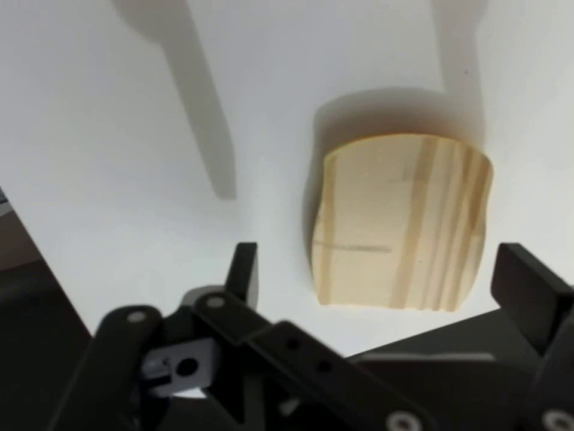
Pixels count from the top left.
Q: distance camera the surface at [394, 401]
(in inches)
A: Roughly 3 inches.
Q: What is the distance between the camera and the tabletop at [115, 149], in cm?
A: The depth is 16 centimeters.
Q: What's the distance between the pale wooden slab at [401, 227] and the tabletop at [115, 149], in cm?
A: Just about 11 centimeters.
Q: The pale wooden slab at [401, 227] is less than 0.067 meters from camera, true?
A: no
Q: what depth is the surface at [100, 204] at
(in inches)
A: The surface at [100, 204] sits about 6 inches away.
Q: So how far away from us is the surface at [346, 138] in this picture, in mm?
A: Its depth is about 158 millimeters.
